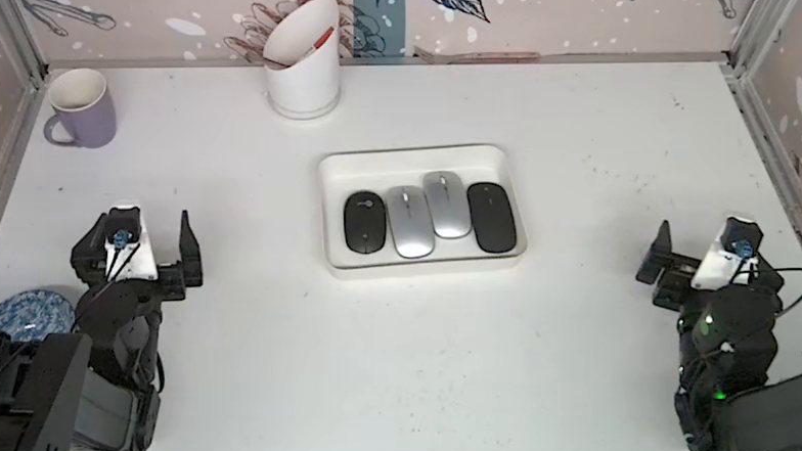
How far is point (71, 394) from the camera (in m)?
0.51
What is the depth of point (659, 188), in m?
1.07
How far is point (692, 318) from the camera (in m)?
0.78
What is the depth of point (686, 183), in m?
1.07
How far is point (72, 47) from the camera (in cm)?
124.3
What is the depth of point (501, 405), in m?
0.87
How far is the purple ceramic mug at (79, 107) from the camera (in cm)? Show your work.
True span ~ 11.5 cm
Opposite edges: (79, 68), (79, 146)
Span in the image = 146 - 68 = 78 px
Focal length ~ 740 px
Distance from the camera = focal length * true span / span in the image = 740 * 11.5 / 78 = 109.1 cm
